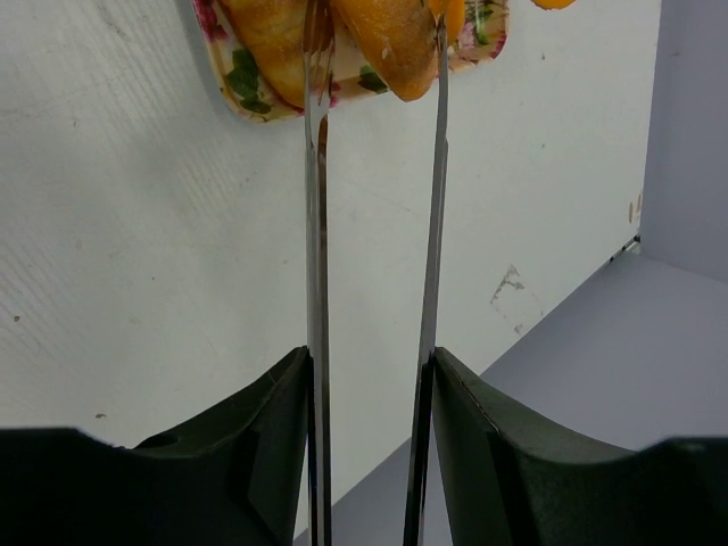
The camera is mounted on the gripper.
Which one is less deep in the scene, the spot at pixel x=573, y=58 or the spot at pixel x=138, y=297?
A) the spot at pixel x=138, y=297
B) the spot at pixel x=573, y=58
A)
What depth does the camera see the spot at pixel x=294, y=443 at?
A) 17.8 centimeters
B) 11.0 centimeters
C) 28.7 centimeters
B)
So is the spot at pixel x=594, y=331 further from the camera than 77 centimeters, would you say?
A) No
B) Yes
A)
